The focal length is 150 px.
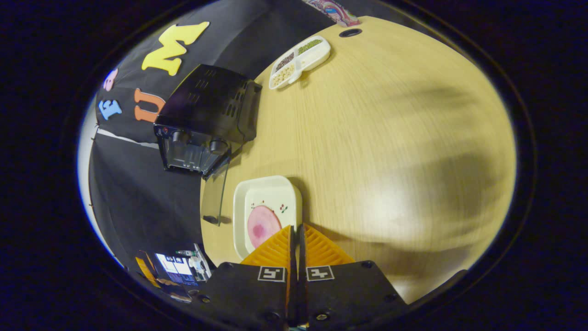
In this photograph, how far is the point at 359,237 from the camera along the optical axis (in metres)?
0.107

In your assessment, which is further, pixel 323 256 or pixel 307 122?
pixel 307 122

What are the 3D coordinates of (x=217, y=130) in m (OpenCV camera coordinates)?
(-0.136, -0.075, 0.230)

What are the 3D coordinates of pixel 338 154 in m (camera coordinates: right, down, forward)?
(0.043, -0.015, 0.141)

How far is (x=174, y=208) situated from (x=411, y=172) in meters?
1.435

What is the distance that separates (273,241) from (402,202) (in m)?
0.110

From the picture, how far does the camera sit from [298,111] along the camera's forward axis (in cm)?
20.1

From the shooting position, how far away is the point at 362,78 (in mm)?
128

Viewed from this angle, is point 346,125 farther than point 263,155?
No

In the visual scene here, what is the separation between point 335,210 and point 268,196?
0.320 feet

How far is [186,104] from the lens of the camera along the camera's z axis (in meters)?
0.191

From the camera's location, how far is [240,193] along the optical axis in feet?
0.760

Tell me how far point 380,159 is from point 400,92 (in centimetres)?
8.1

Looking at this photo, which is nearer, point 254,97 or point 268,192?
point 268,192

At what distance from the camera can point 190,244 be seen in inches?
37.81

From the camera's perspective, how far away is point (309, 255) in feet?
0.290

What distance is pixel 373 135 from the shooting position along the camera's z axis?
0.117 metres

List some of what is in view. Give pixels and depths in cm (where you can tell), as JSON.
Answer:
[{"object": "oven", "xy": [204, 122], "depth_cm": 21.4}, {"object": "plate", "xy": [266, 209], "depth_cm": 18.7}, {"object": "bottle", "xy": [331, 8]}]
